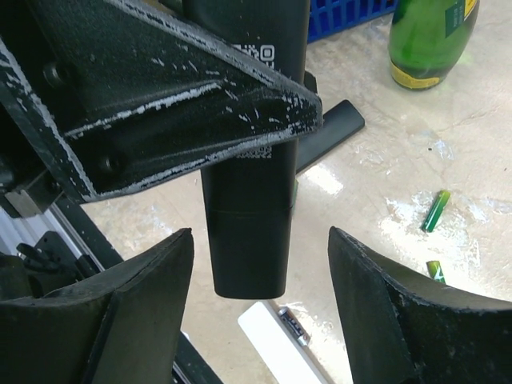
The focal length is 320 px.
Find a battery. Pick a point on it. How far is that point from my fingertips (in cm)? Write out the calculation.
Where the fingertips would meet: pixel (259, 234), depth ≈ 14.9 cm
Battery: pixel (285, 314), depth ≈ 33.1 cm
Forward = object depth − fingertip depth = 33.1 − 14.9 = 18.2 cm
Right of the fingertips ≈ 2.6 cm
Down from the fingertips ≈ 10.6 cm
Total distance = √(forward² + right² + down²) = √(18.2² + 2.6² + 10.6²) = 21.2 cm
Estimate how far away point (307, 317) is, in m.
0.330
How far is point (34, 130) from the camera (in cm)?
8.6
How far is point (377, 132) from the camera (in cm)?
34.4
